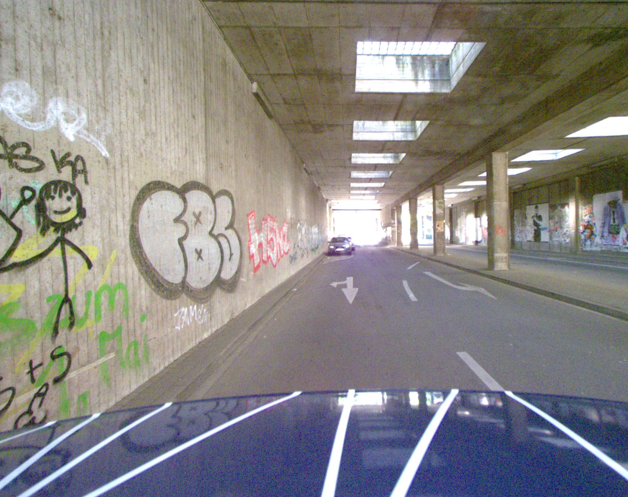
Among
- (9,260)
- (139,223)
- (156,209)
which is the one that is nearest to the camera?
(9,260)

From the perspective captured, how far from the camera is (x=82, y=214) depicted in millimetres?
2713

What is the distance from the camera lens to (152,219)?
358 centimetres

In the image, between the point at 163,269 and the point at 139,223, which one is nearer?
the point at 139,223

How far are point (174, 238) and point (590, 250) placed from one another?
66.6 feet

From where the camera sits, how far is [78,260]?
268 centimetres

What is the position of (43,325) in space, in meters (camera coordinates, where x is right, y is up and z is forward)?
(-1.84, -0.53, 2.39)

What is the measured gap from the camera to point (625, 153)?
1183 cm

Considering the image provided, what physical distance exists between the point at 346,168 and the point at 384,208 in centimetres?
2705

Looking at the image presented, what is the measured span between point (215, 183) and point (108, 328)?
9.17 feet

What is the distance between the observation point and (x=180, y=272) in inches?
160

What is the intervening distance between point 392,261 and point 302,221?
6.00m

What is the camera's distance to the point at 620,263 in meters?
12.0

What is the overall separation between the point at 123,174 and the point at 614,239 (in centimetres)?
1986

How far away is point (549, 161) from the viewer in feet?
43.6

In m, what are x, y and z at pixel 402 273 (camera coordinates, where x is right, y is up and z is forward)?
(3.63, -1.01, 11.98)

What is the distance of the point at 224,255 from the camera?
17.8 feet

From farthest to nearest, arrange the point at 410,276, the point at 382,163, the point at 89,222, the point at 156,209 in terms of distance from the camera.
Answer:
the point at 382,163
the point at 410,276
the point at 156,209
the point at 89,222

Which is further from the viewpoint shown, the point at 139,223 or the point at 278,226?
the point at 278,226

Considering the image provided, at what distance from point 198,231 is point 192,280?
697mm

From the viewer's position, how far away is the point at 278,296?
839 centimetres

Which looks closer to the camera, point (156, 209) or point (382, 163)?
point (156, 209)

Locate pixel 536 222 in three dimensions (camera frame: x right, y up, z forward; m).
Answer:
(15.95, 1.85, 19.89)
